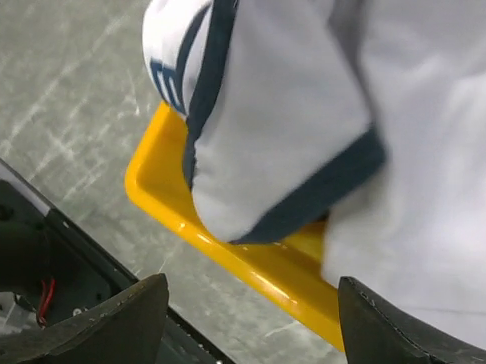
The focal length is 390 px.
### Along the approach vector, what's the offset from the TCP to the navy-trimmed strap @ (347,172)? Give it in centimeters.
approx. 5.2 cm

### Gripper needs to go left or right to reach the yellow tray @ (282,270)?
right

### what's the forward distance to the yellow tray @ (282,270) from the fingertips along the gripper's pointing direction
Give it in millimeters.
approx. 52 mm

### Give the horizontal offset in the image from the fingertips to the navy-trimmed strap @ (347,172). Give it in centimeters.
4.1 cm to the right

